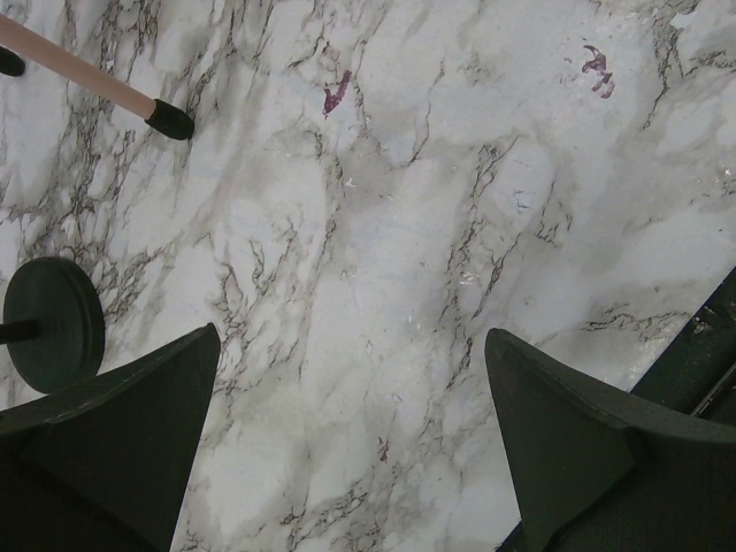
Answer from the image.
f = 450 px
Q: Are the camera and the point at [636, 229] separated by more than 0.08 metres? True or false?
A: True.
Q: From the point at [275, 125], how far is the point at [280, 41]? [m] Roughly is fine. Answer in a sentence.
A: My estimate is 0.05 metres.
Q: How far away does the point at [475, 53] sit from the point where this was shot? [m] Roughly is fine. Answer in a sentence.
A: Its depth is about 0.22 metres.
